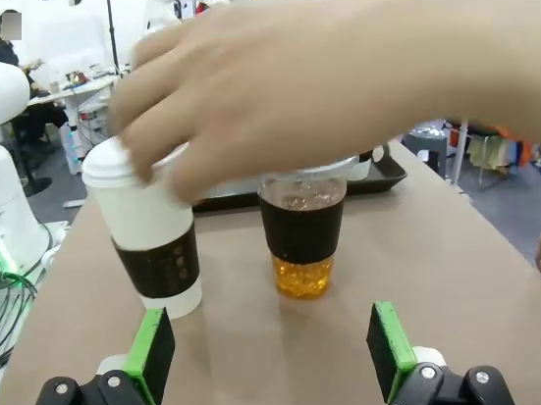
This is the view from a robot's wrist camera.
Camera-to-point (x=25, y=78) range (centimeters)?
Point (x=25, y=78) sits about 53.7 cm away.
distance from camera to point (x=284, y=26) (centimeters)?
I'd estimate 11.4 cm.
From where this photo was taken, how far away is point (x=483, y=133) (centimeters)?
It's 228.5 cm away.
